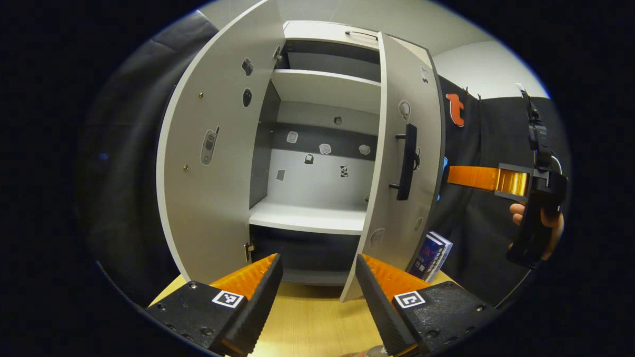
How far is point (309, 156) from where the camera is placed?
625mm

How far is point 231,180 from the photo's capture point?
10.65 inches

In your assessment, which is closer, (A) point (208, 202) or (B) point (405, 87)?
(A) point (208, 202)

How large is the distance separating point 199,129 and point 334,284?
1.579 ft

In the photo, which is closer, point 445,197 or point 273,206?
point 273,206

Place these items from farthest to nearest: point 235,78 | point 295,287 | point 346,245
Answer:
point 346,245 → point 295,287 → point 235,78

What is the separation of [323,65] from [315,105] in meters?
0.203

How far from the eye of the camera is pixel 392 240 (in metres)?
0.280

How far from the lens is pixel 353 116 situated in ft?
1.966

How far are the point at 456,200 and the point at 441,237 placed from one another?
1.574 ft

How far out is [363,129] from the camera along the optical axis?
609mm

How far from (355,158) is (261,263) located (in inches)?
22.42

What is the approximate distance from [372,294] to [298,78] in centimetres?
52.4

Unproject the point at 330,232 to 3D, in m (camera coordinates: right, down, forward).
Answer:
(0.029, 0.139, 0.360)

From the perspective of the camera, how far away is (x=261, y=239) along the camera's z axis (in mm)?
567

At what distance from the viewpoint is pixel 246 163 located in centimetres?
32.8

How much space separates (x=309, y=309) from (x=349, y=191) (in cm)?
50.5

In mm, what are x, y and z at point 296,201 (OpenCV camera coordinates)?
(-80, 98, 624)

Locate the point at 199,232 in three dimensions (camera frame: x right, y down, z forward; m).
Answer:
(-0.154, 0.078, 0.168)

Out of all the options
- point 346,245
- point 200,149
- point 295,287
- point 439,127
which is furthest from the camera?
point 346,245

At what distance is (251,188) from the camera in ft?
1.446

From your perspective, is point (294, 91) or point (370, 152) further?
point (370, 152)

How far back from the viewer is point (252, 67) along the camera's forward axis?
9.10 inches
